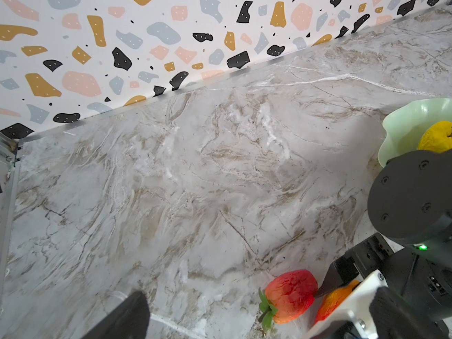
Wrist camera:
In the left-right direction, the yellow fruit seen at (445, 135) is displaced from the claw by 0.286 metres right.
Distance from the claw tips to the strawberry seen at (288, 296) is estimated at 0.200 metres.
The fingertips would draw even with the yellow fruit seen at (445, 135) after a forward move of 0.270 metres.
The forward offset of the mint-green scalloped bowl seen at (406, 124) from the gripper's fingertips along the tool axis is 0.317 metres.
